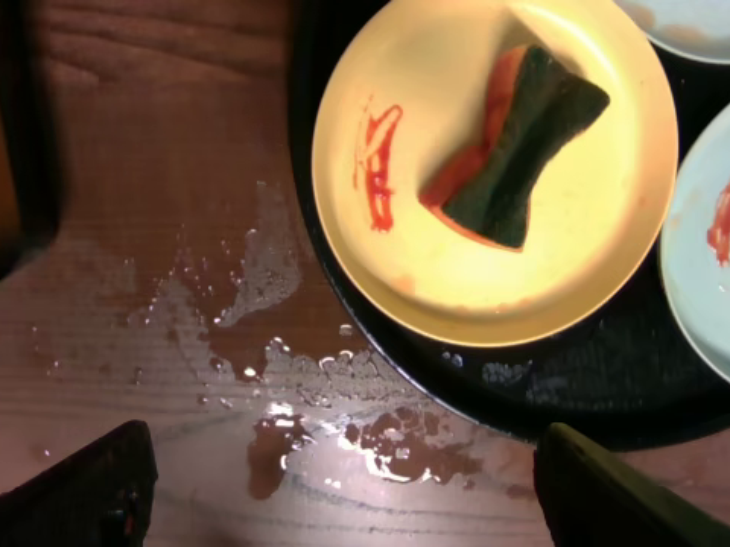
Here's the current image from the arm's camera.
1. What is the depth value of point (295,132) (cm)?
24.8
2. Taking 3 centimeters as the threshold, is point (653,493) beyond it from the camera? (yes/no)
yes
3. I want to know how far point (578,67) is from the camera. I need it in cm.
25.8
